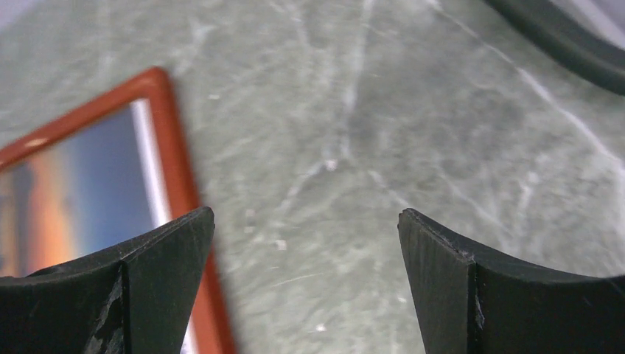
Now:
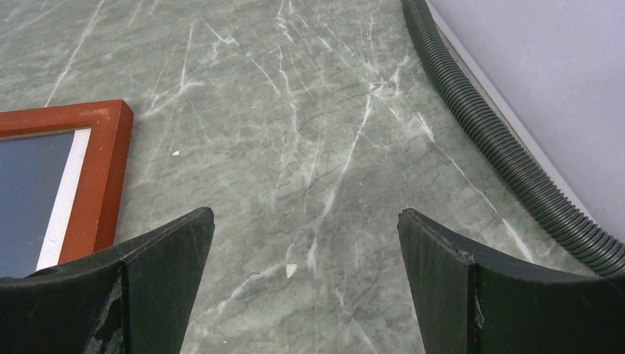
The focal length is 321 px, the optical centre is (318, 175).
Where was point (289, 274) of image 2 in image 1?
[332, 169]
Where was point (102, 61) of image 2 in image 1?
[128, 35]
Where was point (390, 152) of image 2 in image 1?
[399, 35]
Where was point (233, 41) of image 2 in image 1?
out of view
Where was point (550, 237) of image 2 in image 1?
[572, 72]
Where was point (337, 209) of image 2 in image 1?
[359, 104]
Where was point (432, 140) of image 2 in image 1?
[439, 10]
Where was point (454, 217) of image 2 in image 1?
[469, 80]
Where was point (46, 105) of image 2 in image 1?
[105, 89]
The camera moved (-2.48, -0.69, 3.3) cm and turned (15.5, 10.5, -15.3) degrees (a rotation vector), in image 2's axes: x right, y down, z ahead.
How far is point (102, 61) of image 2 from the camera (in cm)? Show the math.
In image 1: (128, 35)
Lens distortion: small
Corrected for the turn = (128, 35) rotated by (-15.5, -10.5, 15.3) degrees = (100, 66)
Shift in y = 66 - 61 = 5 px, too small to triangulate
Depth ~ 31.2 cm
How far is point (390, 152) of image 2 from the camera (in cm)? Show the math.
In image 1: (399, 35)
Lens distortion: small
Corrected for the turn = (399, 35) rotated by (-15.5, -10.5, 15.3) degrees = (355, 147)
Shift in x = 355 - 390 = -35 px
Pixels from centre = 355 - 318 = 37 px
Depth = (focal length * move right - pixels from centre * move ahead) / shift = (321 * (-2.48) - 37 * 3.3) / (-35) = (-796.08 - 122.1) / (-35) = -918.18 / (-35) = 26.2 cm
